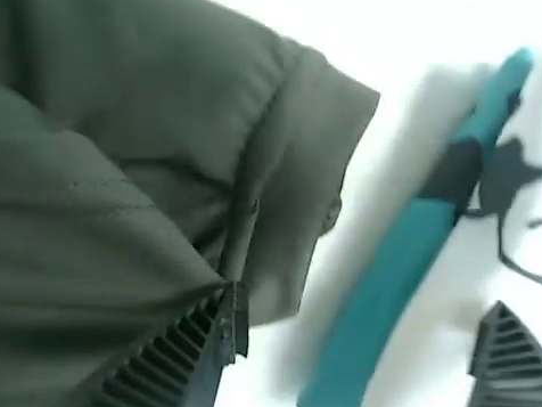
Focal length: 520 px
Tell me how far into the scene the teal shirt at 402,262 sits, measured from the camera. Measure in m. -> 0.152 m.
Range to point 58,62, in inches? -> 5.3 in.
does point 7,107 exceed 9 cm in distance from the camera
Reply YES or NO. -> YES.
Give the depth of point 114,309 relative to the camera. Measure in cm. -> 13.8 cm.
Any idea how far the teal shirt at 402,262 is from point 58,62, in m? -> 0.109 m.
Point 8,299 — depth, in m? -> 0.133 m.
